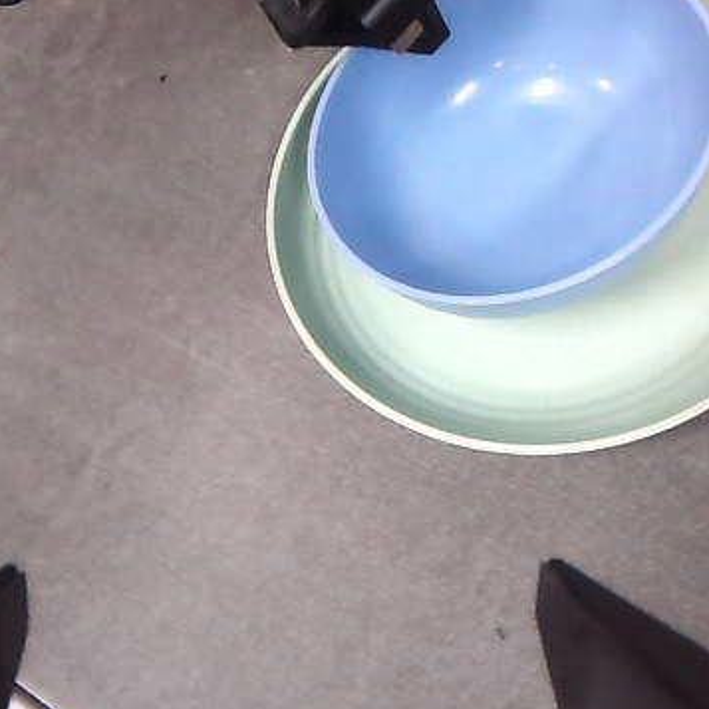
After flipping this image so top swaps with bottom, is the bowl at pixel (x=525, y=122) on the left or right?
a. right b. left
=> a.
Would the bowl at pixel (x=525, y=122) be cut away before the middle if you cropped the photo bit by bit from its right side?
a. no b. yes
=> b.
